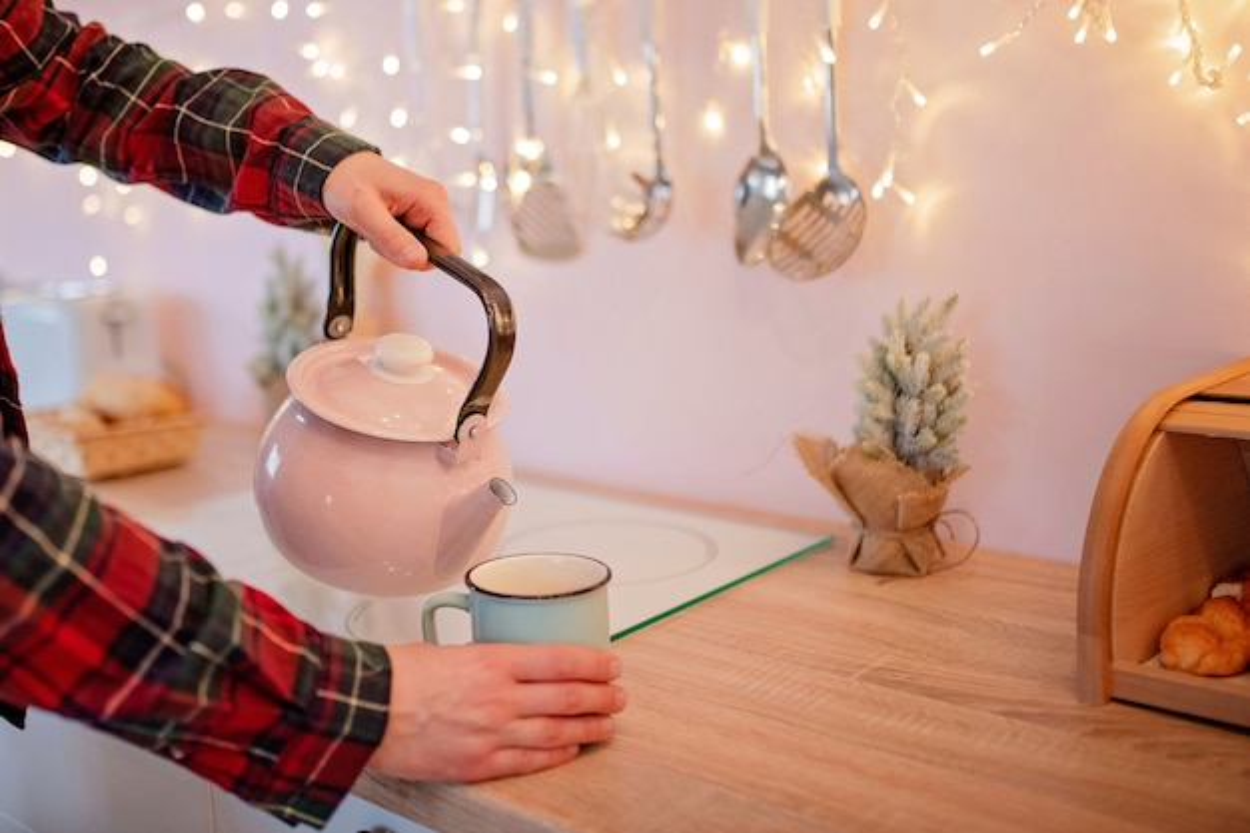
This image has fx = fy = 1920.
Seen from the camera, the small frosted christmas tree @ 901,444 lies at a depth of 4.6 ft.
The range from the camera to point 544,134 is 5.6 ft.
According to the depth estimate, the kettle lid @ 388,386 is 4.1 ft from the camera.
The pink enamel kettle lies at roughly 4.0 ft from the camera.
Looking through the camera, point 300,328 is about 6.4 ft away.
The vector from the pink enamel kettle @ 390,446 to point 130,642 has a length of 0.8 ft.
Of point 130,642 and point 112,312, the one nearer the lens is point 130,642.
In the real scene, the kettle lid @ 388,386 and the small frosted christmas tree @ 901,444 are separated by 1.3 ft, point to point.
